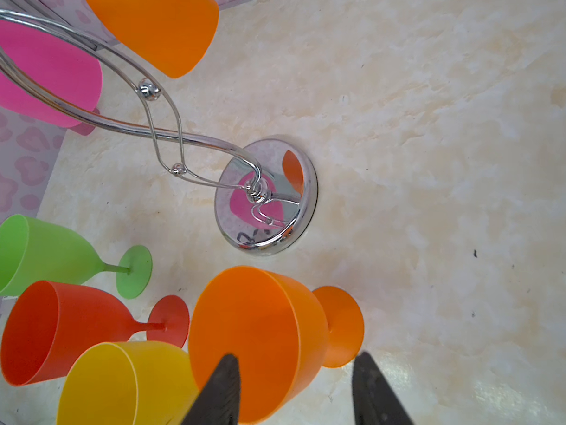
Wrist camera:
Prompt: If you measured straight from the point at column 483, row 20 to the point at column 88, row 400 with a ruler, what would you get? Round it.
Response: 53 centimeters

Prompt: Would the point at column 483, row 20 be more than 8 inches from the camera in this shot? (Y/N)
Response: Y

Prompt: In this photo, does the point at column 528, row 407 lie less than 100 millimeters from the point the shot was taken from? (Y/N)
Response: N

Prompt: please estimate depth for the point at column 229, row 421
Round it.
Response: 8 centimeters

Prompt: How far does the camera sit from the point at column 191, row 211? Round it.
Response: 47 centimeters

